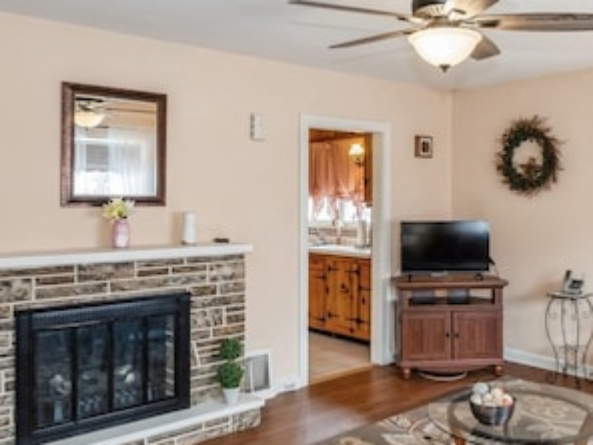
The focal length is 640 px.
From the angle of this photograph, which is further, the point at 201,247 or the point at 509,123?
the point at 509,123

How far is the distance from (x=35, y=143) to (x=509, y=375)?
396cm

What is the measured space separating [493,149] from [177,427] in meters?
3.64

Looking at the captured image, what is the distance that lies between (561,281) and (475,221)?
90 cm

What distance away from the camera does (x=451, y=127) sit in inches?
244

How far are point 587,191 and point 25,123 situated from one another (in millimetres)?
4148

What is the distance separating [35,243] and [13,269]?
0.38m

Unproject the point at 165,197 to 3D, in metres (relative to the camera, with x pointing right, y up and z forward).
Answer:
(-0.87, 0.18, 4.49)

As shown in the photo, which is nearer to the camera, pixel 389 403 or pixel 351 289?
pixel 389 403

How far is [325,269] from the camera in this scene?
6.95 meters

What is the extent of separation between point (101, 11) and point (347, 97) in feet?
7.44

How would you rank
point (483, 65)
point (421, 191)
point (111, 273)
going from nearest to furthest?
point (111, 273), point (483, 65), point (421, 191)

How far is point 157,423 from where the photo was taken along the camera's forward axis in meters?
4.01

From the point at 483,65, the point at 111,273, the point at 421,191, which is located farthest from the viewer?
the point at 421,191

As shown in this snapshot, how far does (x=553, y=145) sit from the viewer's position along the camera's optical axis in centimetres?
523

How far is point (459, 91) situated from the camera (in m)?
6.08

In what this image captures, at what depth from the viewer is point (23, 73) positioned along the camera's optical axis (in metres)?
3.93

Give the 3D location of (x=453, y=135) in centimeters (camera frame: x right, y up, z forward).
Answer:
(159, 88, 620)

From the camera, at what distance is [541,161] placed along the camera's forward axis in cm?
533

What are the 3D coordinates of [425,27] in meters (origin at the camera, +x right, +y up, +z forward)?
(0.55, 0.83, 2.61)

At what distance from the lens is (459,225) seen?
551cm

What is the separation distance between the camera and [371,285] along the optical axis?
5.99 m
